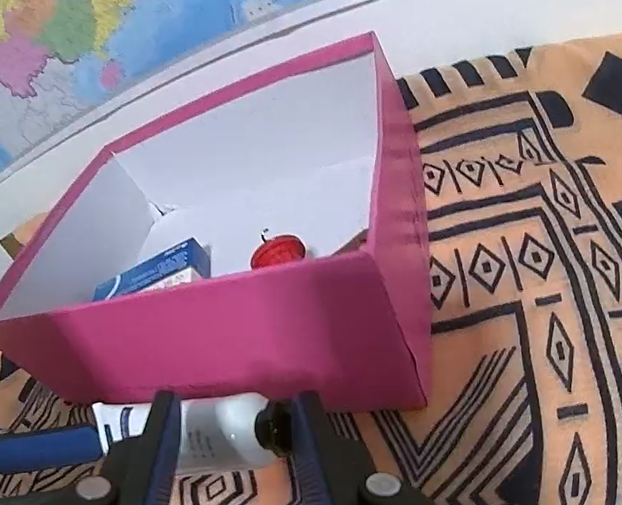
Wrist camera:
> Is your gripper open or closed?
Your gripper's fingers are open, with a gap between them.
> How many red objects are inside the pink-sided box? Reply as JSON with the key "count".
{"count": 1}
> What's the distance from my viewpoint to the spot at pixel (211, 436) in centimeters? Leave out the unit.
12.1
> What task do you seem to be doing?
Putting items into a box
